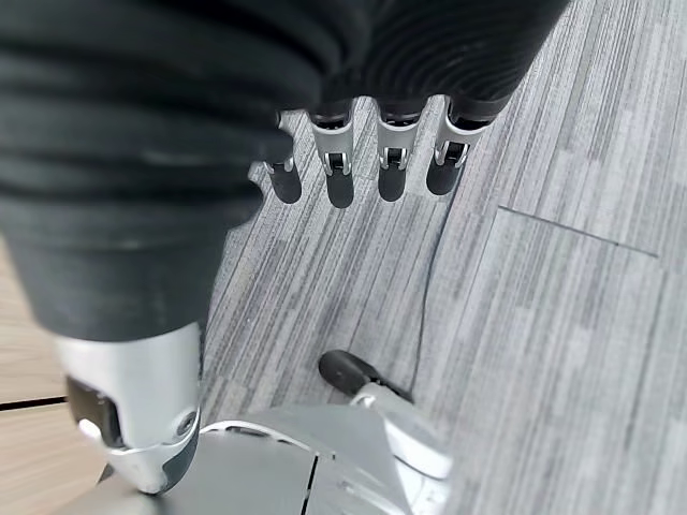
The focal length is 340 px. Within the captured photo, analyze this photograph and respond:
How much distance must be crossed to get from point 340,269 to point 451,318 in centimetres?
22.2

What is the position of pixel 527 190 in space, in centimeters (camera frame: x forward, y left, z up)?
(64.8, -38.4, 15.9)

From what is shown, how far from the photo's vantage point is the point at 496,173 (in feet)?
2.162

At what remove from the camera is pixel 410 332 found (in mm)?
623

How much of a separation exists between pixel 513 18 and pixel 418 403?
2.026ft

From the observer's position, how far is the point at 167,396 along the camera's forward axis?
2.94 inches

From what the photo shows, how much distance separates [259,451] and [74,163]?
6.96 inches

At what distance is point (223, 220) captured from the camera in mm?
64

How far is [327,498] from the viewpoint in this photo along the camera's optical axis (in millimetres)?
173

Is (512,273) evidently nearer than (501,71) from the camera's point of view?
No

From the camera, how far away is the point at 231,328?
65.1cm

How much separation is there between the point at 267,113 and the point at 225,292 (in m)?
0.635

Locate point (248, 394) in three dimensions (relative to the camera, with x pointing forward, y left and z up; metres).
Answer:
(0.629, 0.145, -0.224)

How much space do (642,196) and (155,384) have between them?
33.62 inches

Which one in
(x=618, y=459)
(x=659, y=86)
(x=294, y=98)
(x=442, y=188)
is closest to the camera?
(x=294, y=98)

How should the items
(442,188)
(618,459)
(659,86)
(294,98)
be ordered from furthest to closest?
1. (659,86)
2. (618,459)
3. (442,188)
4. (294,98)

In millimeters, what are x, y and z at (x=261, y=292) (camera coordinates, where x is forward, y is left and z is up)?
(657, 127, -36)

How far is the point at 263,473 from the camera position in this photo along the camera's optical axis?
0.546 ft

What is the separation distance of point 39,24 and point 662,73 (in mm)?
1019

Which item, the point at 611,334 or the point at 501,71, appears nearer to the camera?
the point at 501,71

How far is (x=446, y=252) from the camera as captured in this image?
641mm

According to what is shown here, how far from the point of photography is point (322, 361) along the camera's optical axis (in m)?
0.616

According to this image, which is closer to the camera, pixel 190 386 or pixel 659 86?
pixel 190 386
